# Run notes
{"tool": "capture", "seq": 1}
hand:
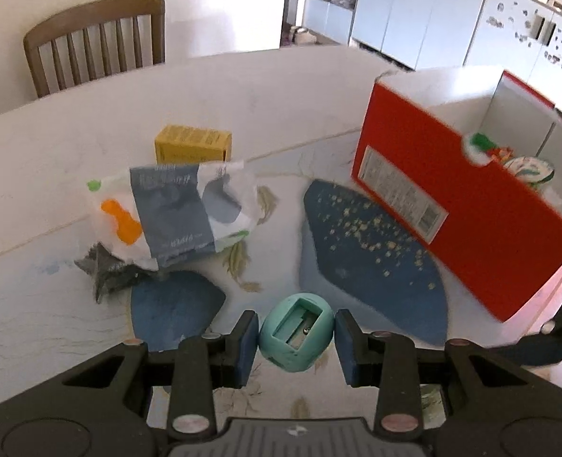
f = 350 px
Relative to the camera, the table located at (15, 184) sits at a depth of 12.0 inches.
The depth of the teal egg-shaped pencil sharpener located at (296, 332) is 5.9 inches.
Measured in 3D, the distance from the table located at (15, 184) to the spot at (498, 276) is 18.5 inches.
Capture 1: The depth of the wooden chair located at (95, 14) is 31.7 inches.
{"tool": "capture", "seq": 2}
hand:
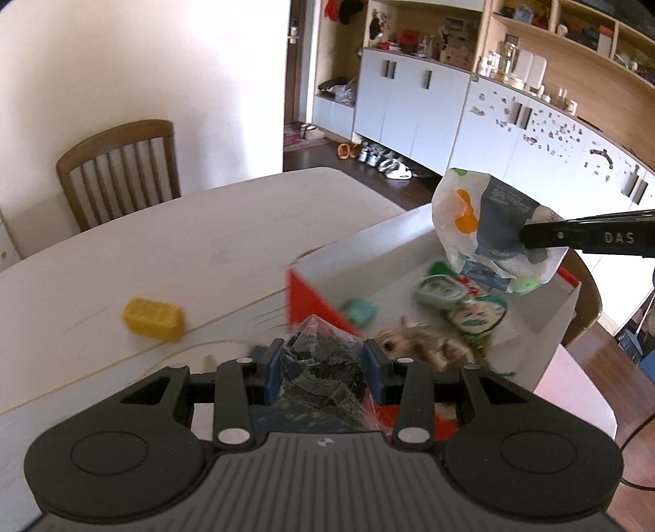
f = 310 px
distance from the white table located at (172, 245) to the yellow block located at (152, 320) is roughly 6.6 inches
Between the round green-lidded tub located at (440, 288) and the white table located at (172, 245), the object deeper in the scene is the white table.
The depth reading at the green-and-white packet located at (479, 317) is 12.1 inches.
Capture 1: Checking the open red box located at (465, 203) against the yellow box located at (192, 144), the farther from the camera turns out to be the yellow box.
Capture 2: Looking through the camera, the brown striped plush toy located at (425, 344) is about 11.0 inches away.
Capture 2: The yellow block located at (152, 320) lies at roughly 11.3 inches from the camera.
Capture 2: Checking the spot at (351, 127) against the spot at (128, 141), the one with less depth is the spot at (128, 141).
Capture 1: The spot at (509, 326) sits 9.6 inches from the camera.
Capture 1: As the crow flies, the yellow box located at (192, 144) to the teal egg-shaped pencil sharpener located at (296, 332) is 8.8 inches.
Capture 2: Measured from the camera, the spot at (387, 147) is 92.4 inches away.
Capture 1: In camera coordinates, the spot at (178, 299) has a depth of 9.5 inches.
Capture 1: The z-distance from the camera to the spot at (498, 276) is 9.3 inches.
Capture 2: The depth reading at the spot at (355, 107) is 93.0 inches.
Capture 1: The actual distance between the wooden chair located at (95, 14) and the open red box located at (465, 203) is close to 42.5 inches.
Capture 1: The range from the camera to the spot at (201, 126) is 15.4 inches.
